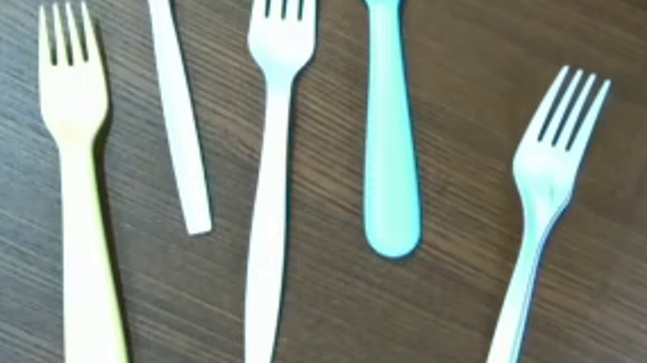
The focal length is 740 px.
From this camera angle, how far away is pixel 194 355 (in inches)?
10.97

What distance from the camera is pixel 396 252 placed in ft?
0.953

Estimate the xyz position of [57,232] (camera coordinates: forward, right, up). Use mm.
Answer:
(279, -101, -19)

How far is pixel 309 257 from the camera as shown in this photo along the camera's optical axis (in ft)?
0.952

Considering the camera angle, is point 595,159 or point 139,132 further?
point 595,159

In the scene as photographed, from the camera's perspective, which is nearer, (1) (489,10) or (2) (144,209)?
(2) (144,209)

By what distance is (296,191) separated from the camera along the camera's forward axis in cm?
29.4

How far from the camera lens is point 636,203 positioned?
12.29 inches

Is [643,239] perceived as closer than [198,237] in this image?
No

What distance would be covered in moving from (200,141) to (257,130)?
23 millimetres

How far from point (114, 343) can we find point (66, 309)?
0.070 ft

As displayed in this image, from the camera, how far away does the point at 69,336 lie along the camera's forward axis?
0.881 ft

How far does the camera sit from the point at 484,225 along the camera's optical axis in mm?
302

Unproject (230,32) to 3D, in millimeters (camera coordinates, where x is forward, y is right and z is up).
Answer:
(301, -39, 62)

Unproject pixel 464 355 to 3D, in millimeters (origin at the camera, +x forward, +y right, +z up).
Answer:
(292, 54, -66)

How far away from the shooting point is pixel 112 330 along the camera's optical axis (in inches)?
10.63

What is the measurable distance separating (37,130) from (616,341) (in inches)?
9.56

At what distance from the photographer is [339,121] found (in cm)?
30.1

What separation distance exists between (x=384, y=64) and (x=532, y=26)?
0.071 metres

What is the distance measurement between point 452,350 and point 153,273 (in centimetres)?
11.8

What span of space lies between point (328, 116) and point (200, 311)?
91 millimetres
